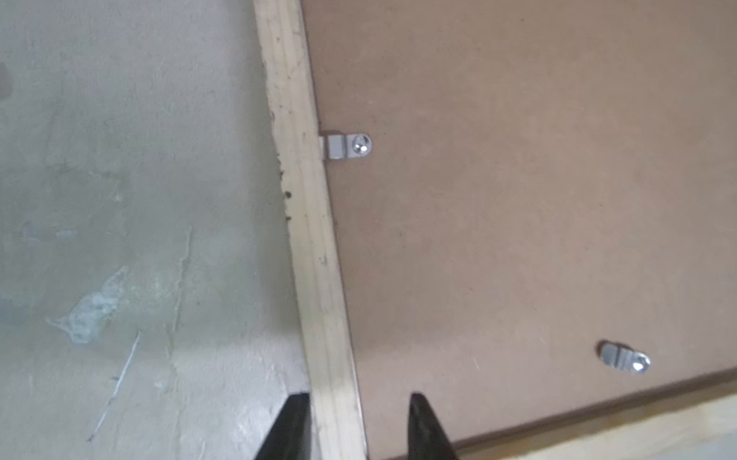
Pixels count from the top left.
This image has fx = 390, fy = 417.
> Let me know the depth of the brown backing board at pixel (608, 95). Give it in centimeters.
16.0 centimeters
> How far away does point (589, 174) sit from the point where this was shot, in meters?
0.161 meters
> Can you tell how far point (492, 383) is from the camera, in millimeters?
162 millimeters
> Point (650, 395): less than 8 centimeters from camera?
No
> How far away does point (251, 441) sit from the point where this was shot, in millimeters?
154 millimeters
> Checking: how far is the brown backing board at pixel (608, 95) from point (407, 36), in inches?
3.4 inches
